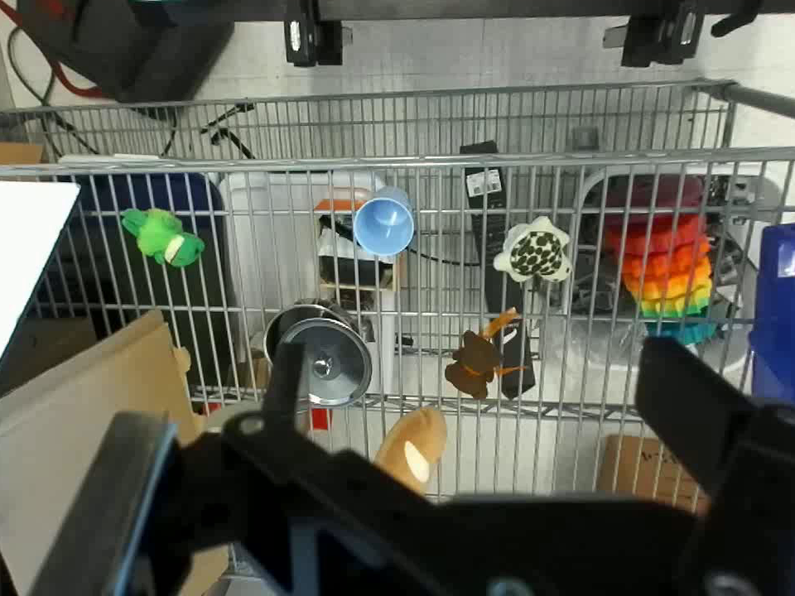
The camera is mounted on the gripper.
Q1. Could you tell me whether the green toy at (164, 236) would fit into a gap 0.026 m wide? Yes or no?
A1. no

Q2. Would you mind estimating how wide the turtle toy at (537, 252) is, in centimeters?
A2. about 6 cm

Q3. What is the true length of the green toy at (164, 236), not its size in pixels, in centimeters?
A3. about 8 cm

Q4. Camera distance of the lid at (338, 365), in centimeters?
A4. about 58 cm

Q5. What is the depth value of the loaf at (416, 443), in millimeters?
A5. about 587 mm

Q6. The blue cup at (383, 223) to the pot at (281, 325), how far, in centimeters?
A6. about 17 cm

